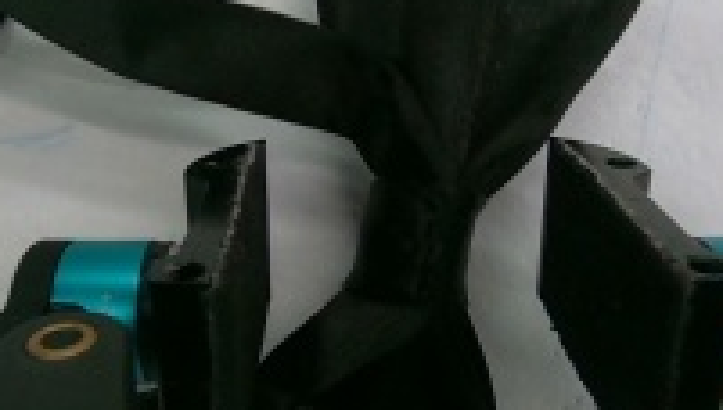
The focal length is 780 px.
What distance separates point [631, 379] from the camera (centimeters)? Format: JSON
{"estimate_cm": 7.6}
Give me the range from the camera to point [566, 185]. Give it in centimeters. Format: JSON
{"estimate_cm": 8.9}
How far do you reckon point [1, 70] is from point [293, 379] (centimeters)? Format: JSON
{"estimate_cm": 7.4}
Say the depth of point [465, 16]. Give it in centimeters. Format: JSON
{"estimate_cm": 9.2}
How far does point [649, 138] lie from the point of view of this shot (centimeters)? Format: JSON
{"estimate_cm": 11.9}
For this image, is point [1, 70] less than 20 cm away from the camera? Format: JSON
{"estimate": true}
